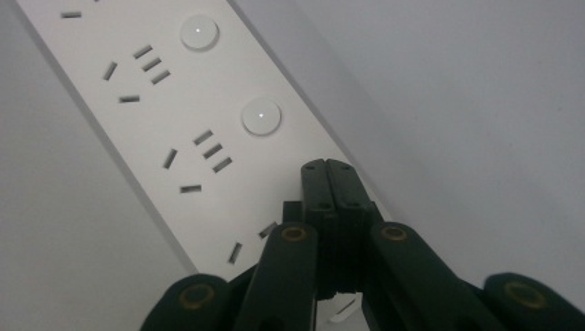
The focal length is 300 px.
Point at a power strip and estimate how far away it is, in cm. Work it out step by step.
Location: (214, 130)
Opposite edges: (115, 146), (260, 45)
Apparent span = √((260 − 115)² + (146 − 45)²) = 177 px
Real span ≈ 6.6 cm
Distance = focal length × real span ÷ apparent span = 300 × 6.6 ÷ 177 = 11.2 cm
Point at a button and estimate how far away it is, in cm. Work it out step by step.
Location: (261, 113)
Opposite edges: (243, 116), (280, 116)
Apparent span = 280 − 243 = 37 px
Real span ≈ 1.4 cm
Distance = focal length × real span ÷ apparent span = 300 × 1.4 ÷ 37 = 11.4 cm
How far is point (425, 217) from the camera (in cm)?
14.0
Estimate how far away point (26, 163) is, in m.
0.138
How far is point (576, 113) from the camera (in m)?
0.149
